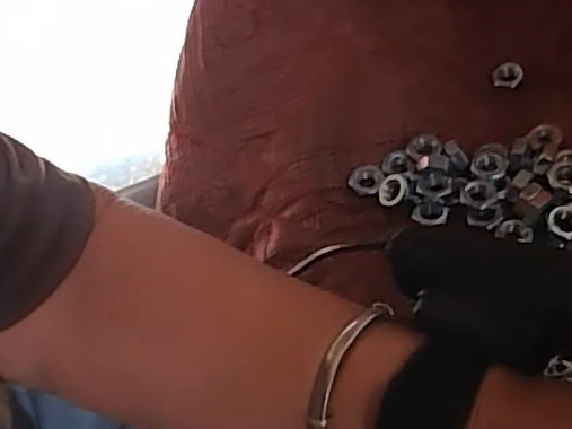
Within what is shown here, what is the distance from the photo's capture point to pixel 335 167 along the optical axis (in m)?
0.344

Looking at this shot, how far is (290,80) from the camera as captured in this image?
0.394 metres

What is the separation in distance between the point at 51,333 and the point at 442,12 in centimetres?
25.6

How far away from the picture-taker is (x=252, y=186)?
0.380 meters

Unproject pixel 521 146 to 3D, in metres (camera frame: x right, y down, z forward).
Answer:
(0.110, -0.032, 0.313)

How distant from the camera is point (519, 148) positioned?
12.32 inches

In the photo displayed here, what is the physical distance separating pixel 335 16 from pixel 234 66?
0.065 meters

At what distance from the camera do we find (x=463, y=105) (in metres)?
0.352

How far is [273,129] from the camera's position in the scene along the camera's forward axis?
383mm

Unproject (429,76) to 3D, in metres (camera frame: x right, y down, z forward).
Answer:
(0.077, -0.073, 0.366)

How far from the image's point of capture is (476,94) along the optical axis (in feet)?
1.162

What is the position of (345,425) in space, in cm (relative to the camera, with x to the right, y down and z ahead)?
(2.0, 6.7, 22.0)

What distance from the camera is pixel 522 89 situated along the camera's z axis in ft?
1.139

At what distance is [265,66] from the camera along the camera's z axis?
407mm
